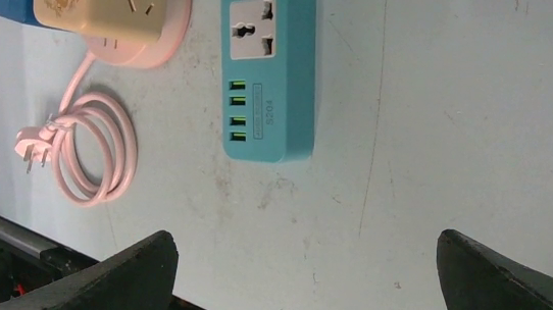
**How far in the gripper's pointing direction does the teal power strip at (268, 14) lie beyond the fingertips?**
15.5 centimetres.

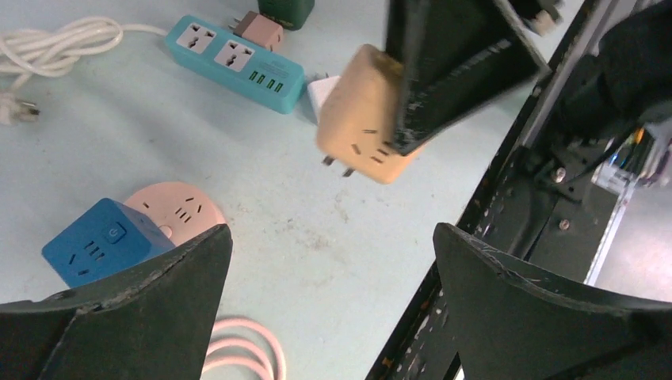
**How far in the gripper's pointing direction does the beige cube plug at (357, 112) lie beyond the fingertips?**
6.7 centimetres.

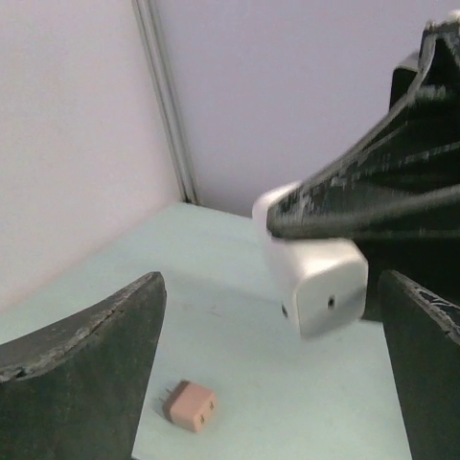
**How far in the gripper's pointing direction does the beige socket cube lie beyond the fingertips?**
5.2 centimetres.

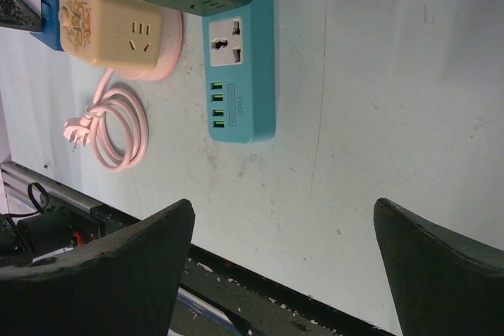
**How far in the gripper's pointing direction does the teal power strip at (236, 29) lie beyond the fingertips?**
14.5 centimetres.

